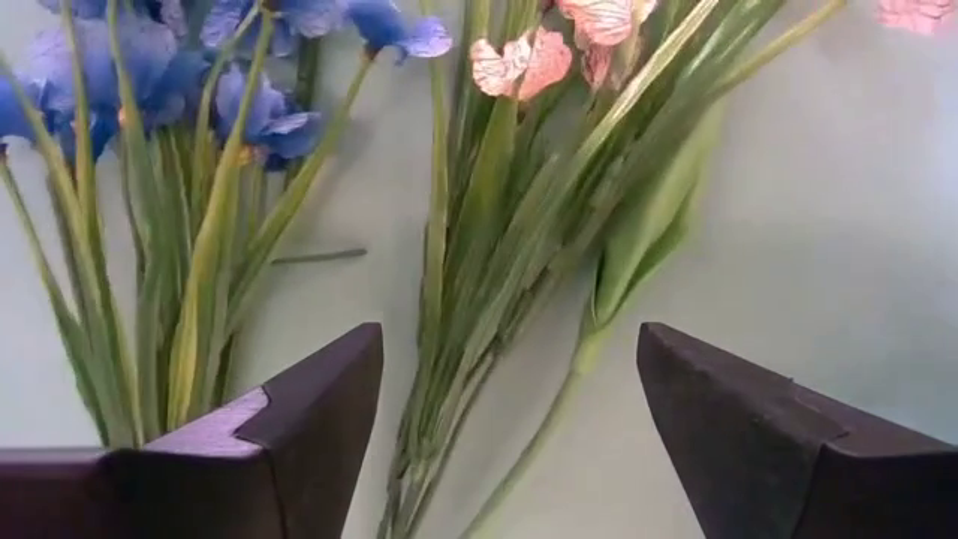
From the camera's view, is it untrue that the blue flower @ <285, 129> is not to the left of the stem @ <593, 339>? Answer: yes
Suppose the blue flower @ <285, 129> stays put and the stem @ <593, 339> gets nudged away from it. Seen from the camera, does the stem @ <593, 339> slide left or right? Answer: right
